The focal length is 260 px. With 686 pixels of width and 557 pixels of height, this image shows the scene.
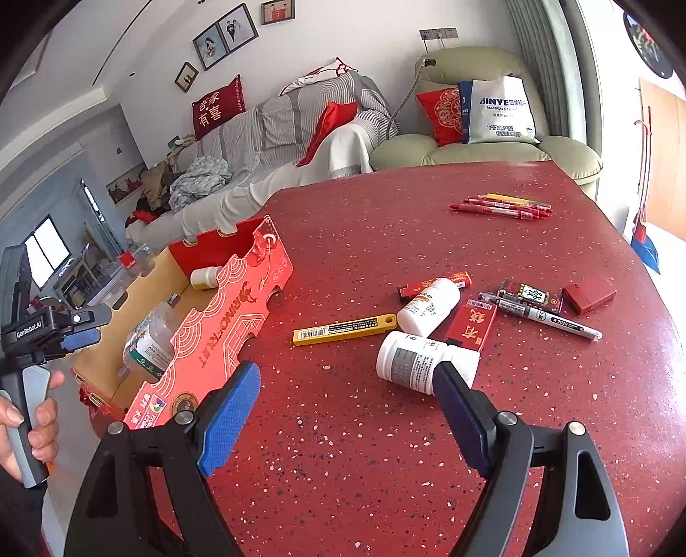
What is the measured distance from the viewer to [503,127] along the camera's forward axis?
77.0 cm

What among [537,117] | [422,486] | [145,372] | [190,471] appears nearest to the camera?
[190,471]

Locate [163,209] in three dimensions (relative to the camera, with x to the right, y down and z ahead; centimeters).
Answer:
(-176.2, -81.2, 202.6)

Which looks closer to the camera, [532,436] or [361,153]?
[532,436]

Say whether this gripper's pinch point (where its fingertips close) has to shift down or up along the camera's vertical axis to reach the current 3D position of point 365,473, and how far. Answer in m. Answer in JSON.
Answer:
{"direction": "down", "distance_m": 0.089}

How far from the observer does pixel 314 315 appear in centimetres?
29.1

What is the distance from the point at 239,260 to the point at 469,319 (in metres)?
0.233

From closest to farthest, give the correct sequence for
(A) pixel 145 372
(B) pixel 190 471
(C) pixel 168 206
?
(B) pixel 190 471 < (A) pixel 145 372 < (C) pixel 168 206

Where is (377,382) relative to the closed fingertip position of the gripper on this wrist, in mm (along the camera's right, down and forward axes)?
(26, 37, 79)

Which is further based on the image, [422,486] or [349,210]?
[349,210]

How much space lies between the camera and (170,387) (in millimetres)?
171

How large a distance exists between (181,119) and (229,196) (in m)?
1.708

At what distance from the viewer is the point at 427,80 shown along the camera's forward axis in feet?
3.666

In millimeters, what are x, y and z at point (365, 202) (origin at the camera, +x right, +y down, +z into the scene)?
(39, -173, 483)

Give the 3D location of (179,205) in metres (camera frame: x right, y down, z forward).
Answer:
(-1.331, -0.700, 1.734)

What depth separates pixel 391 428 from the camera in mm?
176

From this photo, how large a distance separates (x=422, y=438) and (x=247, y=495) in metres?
0.145

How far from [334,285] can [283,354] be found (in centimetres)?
10.7

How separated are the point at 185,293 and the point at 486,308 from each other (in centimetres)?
47.2

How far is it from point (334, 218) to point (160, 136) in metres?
3.250

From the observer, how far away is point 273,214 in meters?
0.585

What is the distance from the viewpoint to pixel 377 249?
0.352 metres

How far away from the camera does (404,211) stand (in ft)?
1.342

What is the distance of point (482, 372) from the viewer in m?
0.184

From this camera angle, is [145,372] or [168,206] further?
[168,206]

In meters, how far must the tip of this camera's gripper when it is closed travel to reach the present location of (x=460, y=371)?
0.080

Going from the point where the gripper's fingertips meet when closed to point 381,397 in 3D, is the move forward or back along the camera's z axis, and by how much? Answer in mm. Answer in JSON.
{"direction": "forward", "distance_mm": 68}
